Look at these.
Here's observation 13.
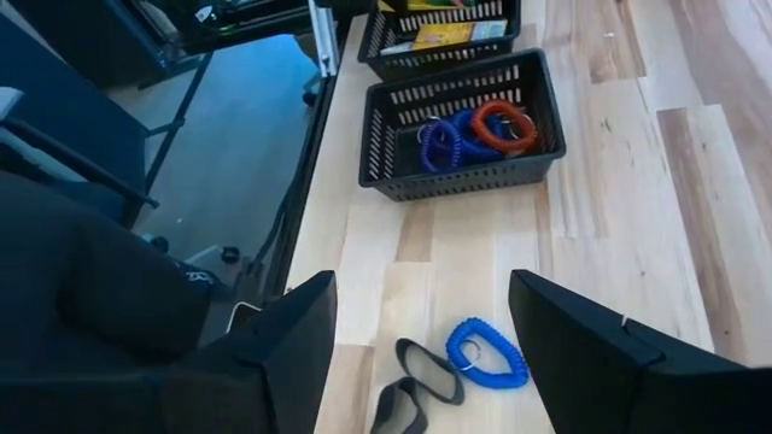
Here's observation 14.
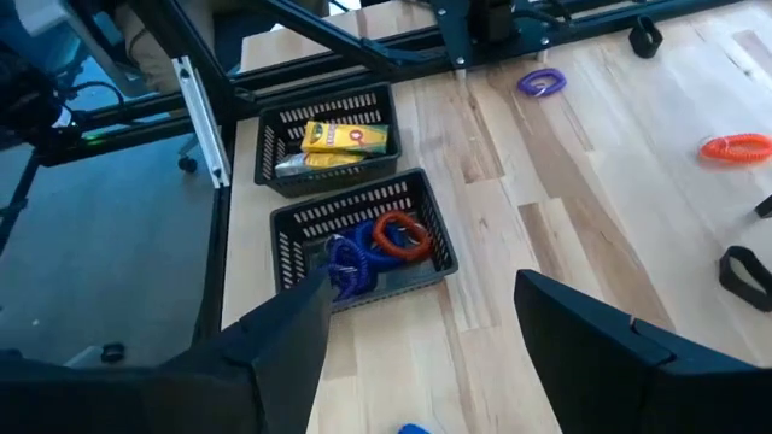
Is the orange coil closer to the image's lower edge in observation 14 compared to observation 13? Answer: yes
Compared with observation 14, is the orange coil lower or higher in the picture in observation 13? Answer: higher
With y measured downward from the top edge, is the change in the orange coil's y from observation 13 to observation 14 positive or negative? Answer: positive
